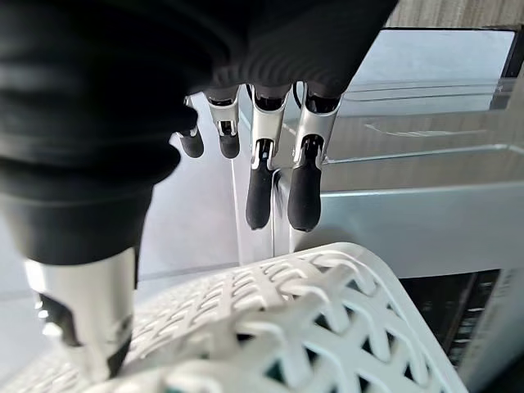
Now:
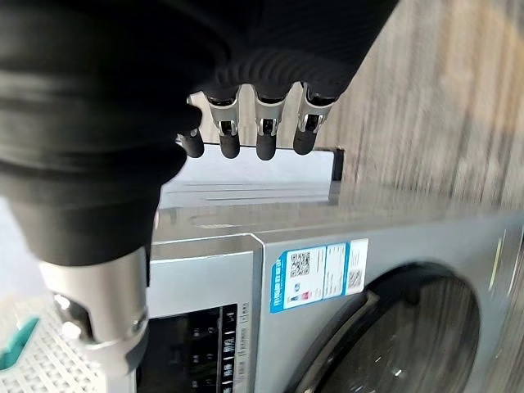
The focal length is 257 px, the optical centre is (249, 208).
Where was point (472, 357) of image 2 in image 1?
out of view
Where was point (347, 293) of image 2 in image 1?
out of view
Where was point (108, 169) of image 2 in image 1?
on the gripper
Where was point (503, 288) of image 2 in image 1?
out of view
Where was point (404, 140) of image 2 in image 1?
out of view
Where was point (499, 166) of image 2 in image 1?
out of view
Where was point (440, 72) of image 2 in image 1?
out of view
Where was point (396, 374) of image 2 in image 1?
out of view
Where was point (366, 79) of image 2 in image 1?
out of view
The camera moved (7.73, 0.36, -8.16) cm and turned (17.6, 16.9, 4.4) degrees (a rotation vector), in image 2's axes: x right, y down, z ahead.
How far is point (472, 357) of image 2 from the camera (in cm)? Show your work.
Match in image 1: out of view, so can't triangulate
Depth ≈ 44.9 cm
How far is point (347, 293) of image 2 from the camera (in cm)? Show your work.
Match in image 1: out of view, so can't triangulate
Depth ≈ 33.8 cm
